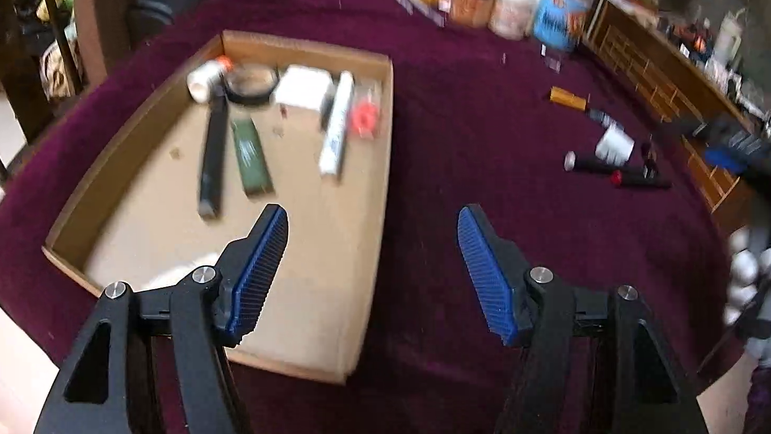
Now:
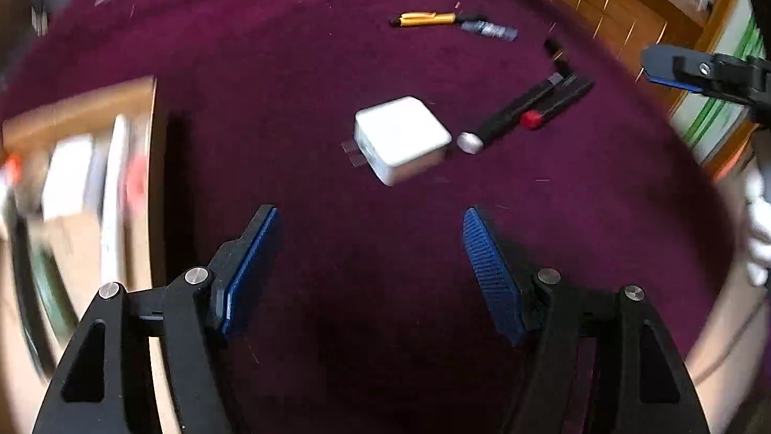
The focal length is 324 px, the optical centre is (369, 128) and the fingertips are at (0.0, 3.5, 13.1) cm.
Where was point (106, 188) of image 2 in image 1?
[333, 110]
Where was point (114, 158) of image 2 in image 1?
[342, 95]
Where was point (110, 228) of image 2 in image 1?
[335, 137]
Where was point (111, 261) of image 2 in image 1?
[334, 157]
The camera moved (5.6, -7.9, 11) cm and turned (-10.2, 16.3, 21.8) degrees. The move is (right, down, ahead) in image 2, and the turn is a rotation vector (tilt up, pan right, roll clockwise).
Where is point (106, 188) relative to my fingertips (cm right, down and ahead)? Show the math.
In image 1: (333, 110)
Lens distortion: too large to triangulate
Depth: about 17.1 cm
Right of the camera: about -18.8 cm
Down from the camera: about 4.3 cm
Offset = (right, down, depth) - fingertips = (-18.8, 4.3, 17.1) - (0.0, 3.5, 13.1) = (-18.8, 0.8, 4.0) cm
If I closed now, would that point be between the fingertips? no
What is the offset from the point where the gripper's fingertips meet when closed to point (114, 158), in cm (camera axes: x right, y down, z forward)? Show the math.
In image 1: (342, 95)
Lens distortion: too large to triangulate
Depth: about 18.7 cm
Right of the camera: about -19.2 cm
Down from the camera: about 2.3 cm
Offset = (right, down, depth) - fingertips = (-19.2, 2.3, 18.7) - (0.0, 3.5, 13.1) = (-19.2, -1.2, 5.6) cm
If I closed now, would that point be between the fingertips? no
